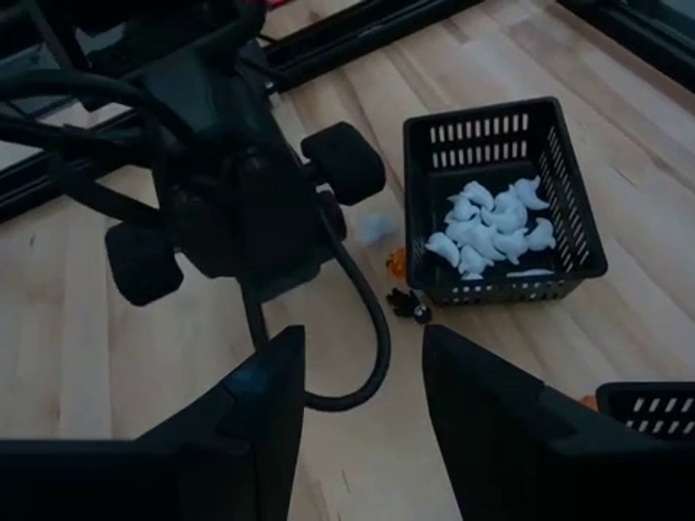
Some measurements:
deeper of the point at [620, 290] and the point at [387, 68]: the point at [387, 68]
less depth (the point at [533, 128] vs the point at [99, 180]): the point at [533, 128]
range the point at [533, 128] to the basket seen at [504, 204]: 6 centimetres
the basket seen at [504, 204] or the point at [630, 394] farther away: the basket seen at [504, 204]
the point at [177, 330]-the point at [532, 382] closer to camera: the point at [532, 382]
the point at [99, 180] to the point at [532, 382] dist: 55 centimetres
